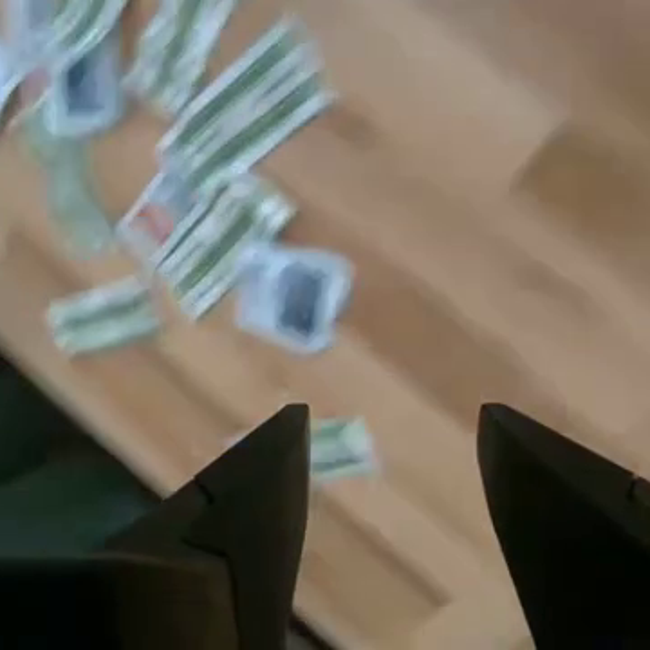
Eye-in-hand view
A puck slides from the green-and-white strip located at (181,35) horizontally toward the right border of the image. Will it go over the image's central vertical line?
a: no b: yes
b: yes
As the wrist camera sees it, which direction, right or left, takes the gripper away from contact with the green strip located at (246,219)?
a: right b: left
a: right
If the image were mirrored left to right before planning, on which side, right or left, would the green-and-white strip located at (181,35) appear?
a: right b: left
a: right
